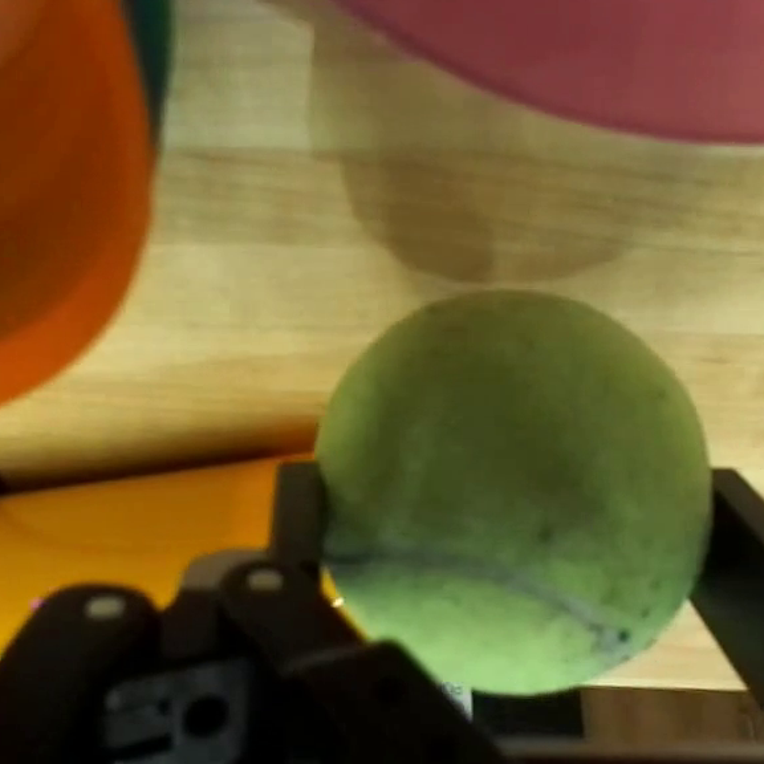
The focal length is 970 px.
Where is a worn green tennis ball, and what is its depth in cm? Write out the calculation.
Position in the image: (515, 471)
Edge pixels: (513, 292), (513, 693)
Apparent size = 693 − 292 = 401 px
Physical size ≈ 6.4 cm
Distance from the camera = focal length × physical size / apparent size = 970 × 6.4 / 401 = 15.5 cm
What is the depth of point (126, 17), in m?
0.071
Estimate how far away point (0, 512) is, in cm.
25.7
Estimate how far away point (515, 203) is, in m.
0.175
